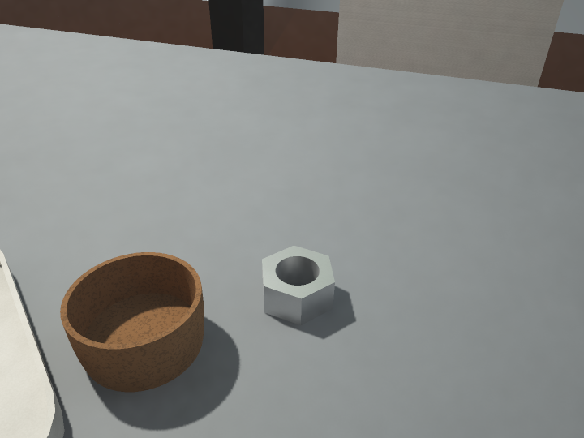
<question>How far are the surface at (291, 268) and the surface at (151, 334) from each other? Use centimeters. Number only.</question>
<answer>8.6</answer>
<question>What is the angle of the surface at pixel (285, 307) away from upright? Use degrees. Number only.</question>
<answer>0</answer>
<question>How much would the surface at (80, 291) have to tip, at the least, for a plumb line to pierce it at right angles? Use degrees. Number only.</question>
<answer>90</answer>
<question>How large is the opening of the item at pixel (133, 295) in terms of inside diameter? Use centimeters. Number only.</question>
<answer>6.0</answer>
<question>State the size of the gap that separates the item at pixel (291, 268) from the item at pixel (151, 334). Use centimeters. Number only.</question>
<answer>3.3</answer>
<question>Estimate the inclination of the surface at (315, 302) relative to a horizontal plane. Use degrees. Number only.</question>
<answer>90</answer>
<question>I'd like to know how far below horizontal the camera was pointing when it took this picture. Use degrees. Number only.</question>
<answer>35</answer>
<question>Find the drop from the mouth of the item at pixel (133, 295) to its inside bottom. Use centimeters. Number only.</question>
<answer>2.6</answer>
